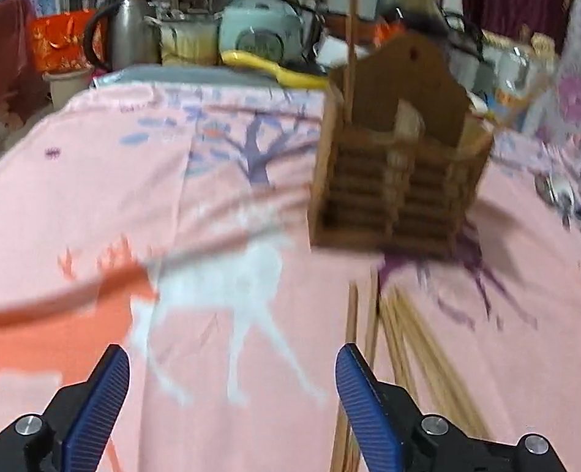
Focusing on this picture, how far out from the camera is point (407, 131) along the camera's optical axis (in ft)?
0.978

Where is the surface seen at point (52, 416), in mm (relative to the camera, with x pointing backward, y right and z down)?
(-66, -53, 41)

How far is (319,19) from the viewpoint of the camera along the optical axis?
2.796 feet

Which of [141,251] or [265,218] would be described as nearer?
[141,251]

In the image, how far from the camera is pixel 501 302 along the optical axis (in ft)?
1.048

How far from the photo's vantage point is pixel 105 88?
591 mm

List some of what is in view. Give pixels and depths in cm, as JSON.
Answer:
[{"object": "wooden holder", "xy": [401, 181], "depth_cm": 30.7}]

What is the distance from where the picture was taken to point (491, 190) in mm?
510

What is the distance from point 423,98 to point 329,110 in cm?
9.5

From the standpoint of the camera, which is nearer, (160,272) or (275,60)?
(160,272)

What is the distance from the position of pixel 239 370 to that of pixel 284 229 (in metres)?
0.154

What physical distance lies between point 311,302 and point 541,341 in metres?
0.227

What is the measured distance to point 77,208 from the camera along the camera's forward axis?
1.081 ft

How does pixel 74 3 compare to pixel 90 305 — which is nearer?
pixel 90 305

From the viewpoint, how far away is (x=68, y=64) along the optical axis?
5.157ft

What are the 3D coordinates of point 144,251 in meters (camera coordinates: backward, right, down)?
(-0.296, -0.121, 0.012)

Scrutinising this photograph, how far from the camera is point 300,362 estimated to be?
24.3 cm

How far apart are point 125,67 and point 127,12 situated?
157 millimetres
